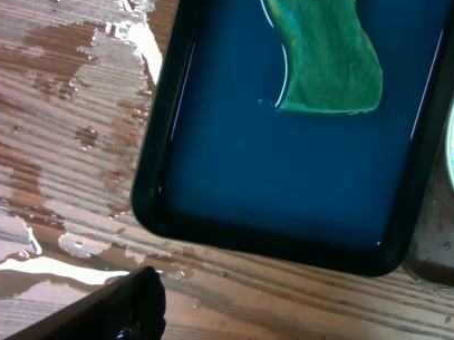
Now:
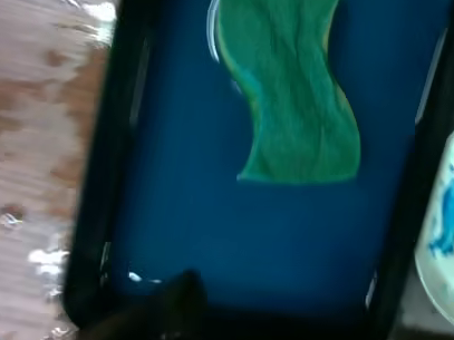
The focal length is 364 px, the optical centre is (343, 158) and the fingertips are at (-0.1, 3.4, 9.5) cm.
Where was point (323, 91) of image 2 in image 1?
[352, 32]
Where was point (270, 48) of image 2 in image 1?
out of view
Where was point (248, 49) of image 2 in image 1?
out of view
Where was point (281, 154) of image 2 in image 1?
[316, 86]
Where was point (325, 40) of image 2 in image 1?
out of view
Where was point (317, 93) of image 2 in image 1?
[346, 34]
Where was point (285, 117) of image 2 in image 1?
[320, 53]
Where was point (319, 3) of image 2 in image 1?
out of view
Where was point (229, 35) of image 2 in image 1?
out of view
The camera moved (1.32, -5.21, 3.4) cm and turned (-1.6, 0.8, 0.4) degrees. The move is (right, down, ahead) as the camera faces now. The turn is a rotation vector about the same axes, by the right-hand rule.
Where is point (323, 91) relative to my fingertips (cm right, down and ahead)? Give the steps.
Same point in image 1: (352, 32)
Lens distortion: small
Corrected for the turn = (352, 32) rotated by (1.6, -0.8, -0.4) degrees = (346, 20)
Parallax in y = 20 - 91 = -71 px
Pixels from centre = 20 - 158 = -138 px
Depth = (focal length * move down - pixels from centre * move ahead) / parallax = (364 * (-5.21) - (-138) * 3.4) / (-71) = (-1896.44 - (-469.2)) / (-71) = -1427.24 / (-71) = 20.1 cm
Right of the camera = (x - centre x) * depth / focal length = (323 - 343) * 20.1 / 364 = -1.1 cm
Down from the camera = (y - centre y) * depth / focal length = (91 - 158) * 20.1 / 364 = -3.7 cm
From the fingertips = (right, down, depth) - fingertips = (-1.1, -3.7, 20.1) - (-0.1, 3.4, 9.5) = (-1.0, -7.1, 10.6) cm
If I closed now, would that point be between the fingertips? no
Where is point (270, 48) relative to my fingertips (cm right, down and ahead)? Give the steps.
Same point in image 1: out of view, so can't triangulate
Estimated depth: about 19.3 cm
Right of the camera = (x - centre x) * depth / focal length = (270 - 343) * 19.3 / 364 = -3.9 cm
Down from the camera = (y - centre y) * depth / focal length = (48 - 158) * 19.3 / 364 = -5.8 cm
From the fingertips = (right, down, depth) - fingertips = (-3.9, -5.8, 19.3) - (-0.1, 3.4, 9.5) = (-3.8, -9.2, 9.8) cm
If I closed now, would that point be between the fingertips? no
